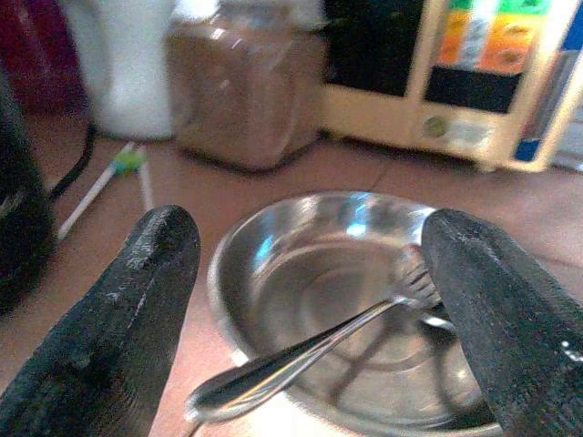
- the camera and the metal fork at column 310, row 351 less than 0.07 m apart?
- no
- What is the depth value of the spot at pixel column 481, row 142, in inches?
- Roughly 12.7 in.
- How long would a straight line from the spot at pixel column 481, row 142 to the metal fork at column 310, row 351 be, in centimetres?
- Approximately 27.3 cm.
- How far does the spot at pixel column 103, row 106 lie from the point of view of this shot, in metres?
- Maybe 0.351 m.
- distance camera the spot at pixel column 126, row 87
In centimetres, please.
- 33.5 cm from the camera.
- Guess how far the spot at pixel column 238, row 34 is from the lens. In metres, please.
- 0.263 m, roughly.
